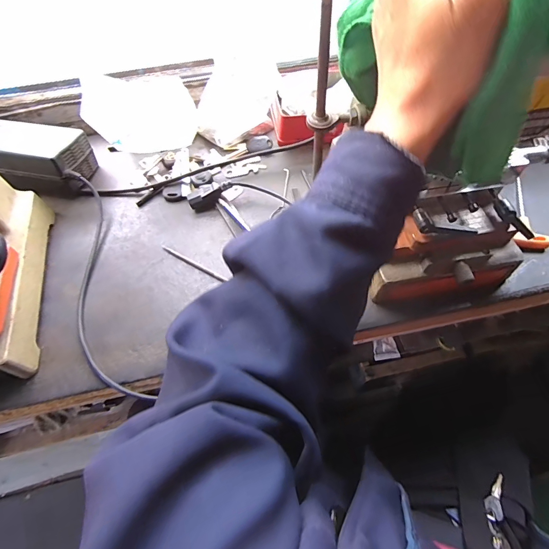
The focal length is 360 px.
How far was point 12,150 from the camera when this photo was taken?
0.42m

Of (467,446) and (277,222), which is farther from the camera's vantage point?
(467,446)

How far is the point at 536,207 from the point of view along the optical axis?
1.515ft

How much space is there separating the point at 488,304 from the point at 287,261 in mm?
286

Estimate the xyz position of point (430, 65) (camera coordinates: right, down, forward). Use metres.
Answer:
(0.086, -0.115, 0.198)

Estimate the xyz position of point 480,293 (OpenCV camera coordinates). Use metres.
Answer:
(0.222, 0.020, 0.386)

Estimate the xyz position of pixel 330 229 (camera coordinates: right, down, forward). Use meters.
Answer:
(0.034, -0.027, 0.219)

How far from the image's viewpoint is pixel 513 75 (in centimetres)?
19.3

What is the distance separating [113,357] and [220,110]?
1.148 ft

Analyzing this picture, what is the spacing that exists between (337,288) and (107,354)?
0.26 meters

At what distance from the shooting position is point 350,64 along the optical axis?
11.96 inches

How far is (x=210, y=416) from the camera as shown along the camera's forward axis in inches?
7.40

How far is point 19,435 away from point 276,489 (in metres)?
0.75

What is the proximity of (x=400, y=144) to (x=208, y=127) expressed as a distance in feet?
1.13

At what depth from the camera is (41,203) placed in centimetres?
44.0

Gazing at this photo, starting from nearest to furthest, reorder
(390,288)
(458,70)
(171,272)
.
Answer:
(458,70)
(390,288)
(171,272)

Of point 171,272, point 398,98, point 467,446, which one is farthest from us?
point 467,446

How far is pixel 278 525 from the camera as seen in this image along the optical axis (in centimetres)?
17.0

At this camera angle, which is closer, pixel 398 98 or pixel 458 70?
pixel 458 70

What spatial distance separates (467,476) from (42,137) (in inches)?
27.79

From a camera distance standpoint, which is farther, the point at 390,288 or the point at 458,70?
the point at 390,288

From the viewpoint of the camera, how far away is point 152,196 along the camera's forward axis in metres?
0.47

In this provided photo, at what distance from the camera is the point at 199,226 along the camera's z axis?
44.0cm
